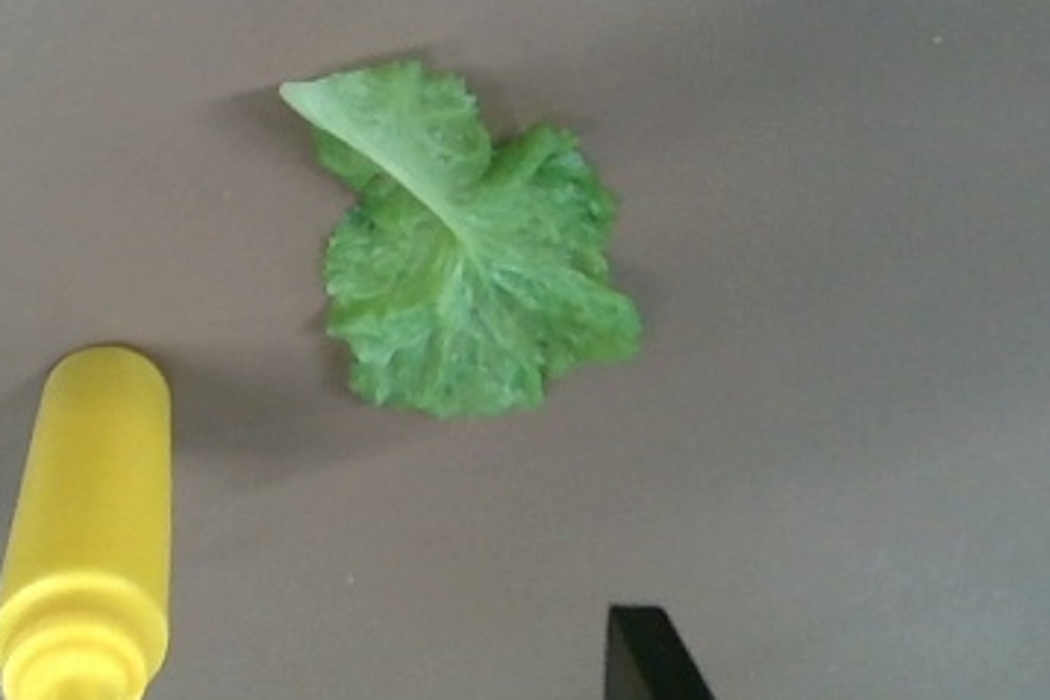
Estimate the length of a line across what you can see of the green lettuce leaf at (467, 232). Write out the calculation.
Actual span ≈ 11.0 cm
Endpoints: (326, 261), (614, 204)
Span in the image = sqrt((614 - 326)^2 + (261 - 204)^2) = 294 px
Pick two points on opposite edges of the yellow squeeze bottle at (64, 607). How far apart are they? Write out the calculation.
Actual span ≈ 4.7 cm
Endpoints: (1, 588), (164, 637)
Span in the image = sqrt((164 - 1)^2 + (637 - 588)^2) = 170 px
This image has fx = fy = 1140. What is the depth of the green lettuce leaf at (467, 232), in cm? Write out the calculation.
Depth = focal length * actual span / span in the image = 1140 * 11.0 / 294 = 42.7 cm
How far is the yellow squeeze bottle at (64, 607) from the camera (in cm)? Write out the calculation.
Depth = focal length * actual span / span in the image = 1140 * 4.7 / 170 = 31.5 cm
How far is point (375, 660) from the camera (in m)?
0.499
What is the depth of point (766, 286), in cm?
45.3
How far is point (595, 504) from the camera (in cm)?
48.2
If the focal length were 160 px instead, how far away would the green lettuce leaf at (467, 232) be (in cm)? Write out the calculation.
Depth = focal length * actual span / span in the image = 160 * 11.0 / 294 = 6.0 cm
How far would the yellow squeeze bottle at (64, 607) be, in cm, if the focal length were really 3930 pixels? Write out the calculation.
Depth = focal length * actual span / span in the image = 3930 * 4.7 / 170 = 108.7 cm
